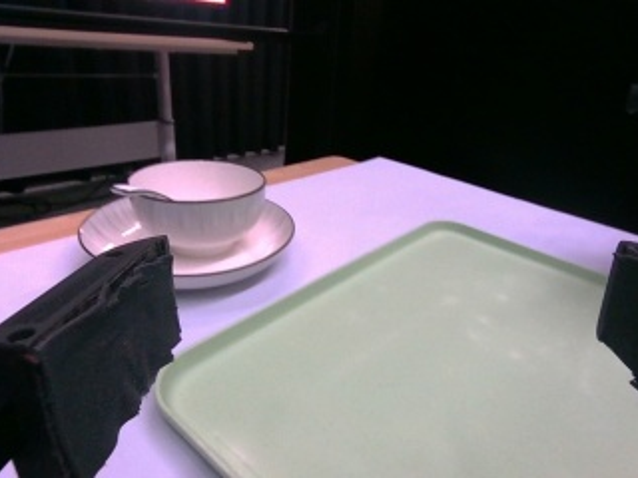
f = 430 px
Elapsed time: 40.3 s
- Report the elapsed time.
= 40.3 s
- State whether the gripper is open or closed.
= Open
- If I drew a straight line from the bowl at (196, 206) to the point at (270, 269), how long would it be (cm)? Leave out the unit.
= 9.2
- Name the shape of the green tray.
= Rectangular with rounded corners
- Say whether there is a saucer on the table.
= Yes, there is
